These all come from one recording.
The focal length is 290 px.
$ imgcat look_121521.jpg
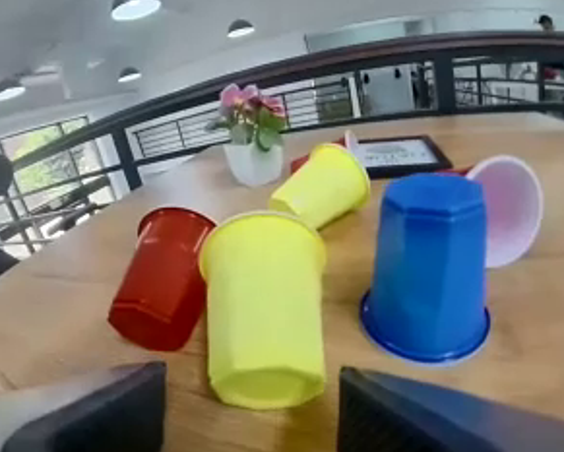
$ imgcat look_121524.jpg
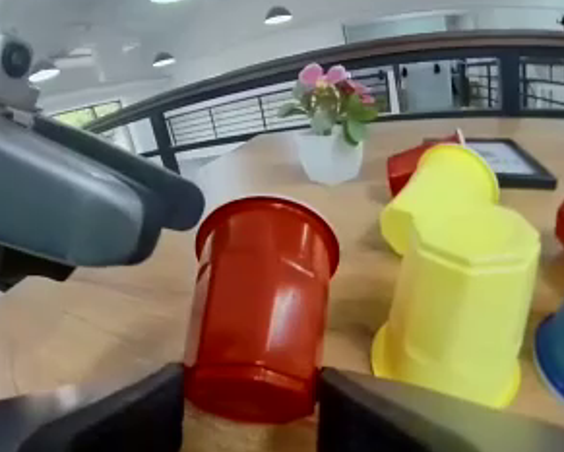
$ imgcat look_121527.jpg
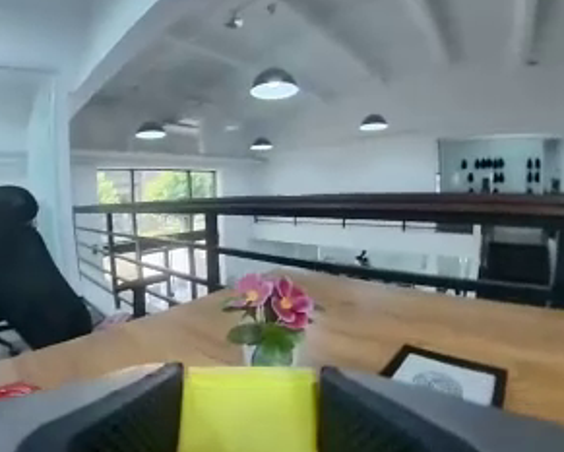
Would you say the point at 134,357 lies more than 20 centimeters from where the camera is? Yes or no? Yes.
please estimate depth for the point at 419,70 467.7 centimeters.
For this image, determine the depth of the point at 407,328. 49.0 centimeters.
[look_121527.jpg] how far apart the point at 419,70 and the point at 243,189 437.3 centimeters.
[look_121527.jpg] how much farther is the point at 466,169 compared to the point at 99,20 341.3 centimeters.
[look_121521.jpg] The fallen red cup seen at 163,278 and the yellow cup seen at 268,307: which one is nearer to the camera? The yellow cup.
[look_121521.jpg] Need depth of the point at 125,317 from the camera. 14.9 centimeters.
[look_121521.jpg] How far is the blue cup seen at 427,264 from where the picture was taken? 12.5 centimeters.
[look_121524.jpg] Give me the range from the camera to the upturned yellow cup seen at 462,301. 9.0 centimeters.
